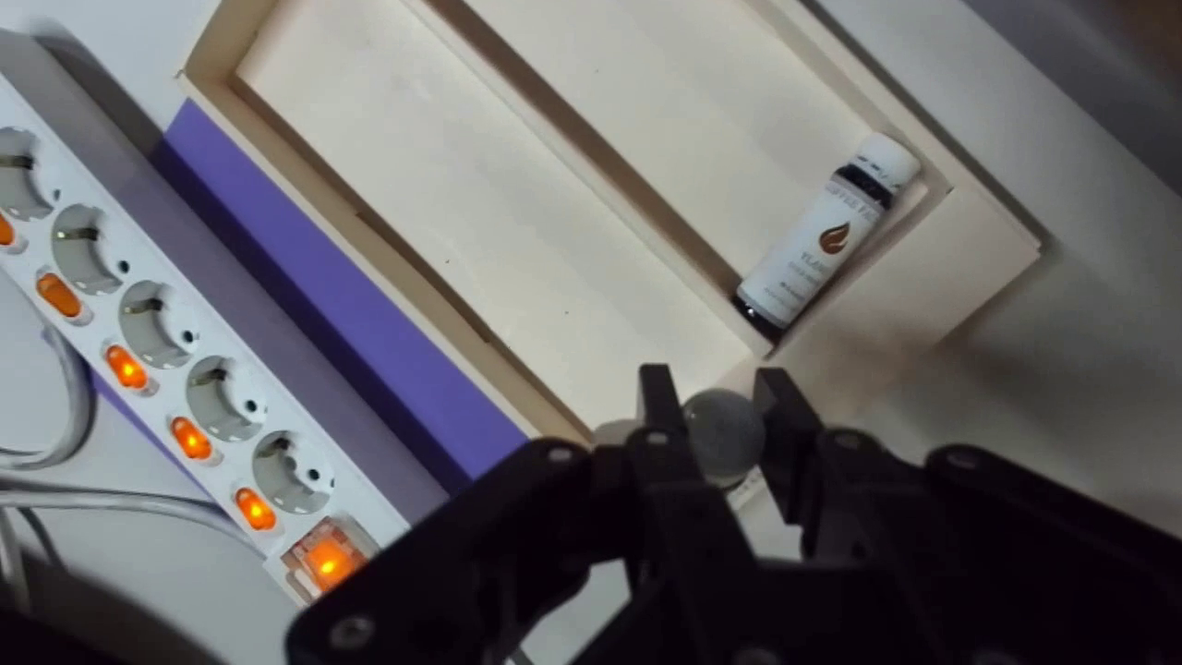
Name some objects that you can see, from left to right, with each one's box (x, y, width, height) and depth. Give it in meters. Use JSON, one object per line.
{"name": "white power strip", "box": [0, 31, 446, 570], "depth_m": 0.308}
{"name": "white cable", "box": [0, 489, 262, 68], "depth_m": 0.352}
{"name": "white cable", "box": [0, 321, 92, 149], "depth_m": 0.347}
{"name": "purple box", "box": [151, 102, 374, 391], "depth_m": 0.316}
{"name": "wooden box", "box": [182, 0, 857, 438], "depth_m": 0.278}
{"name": "small white labeled bottle", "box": [732, 134, 189, 208], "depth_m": 0.238}

